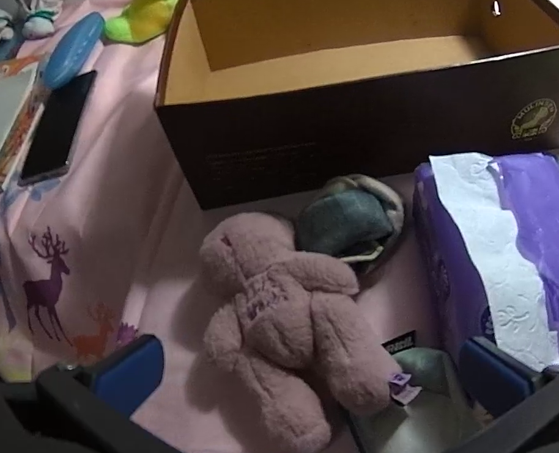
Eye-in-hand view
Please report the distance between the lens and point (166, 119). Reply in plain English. Its depth is about 29.2 cm.
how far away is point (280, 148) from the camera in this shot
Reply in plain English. About 31.5 cm from the camera.
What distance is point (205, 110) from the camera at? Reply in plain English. Depth: 28.3 cm.
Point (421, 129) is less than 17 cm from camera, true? No
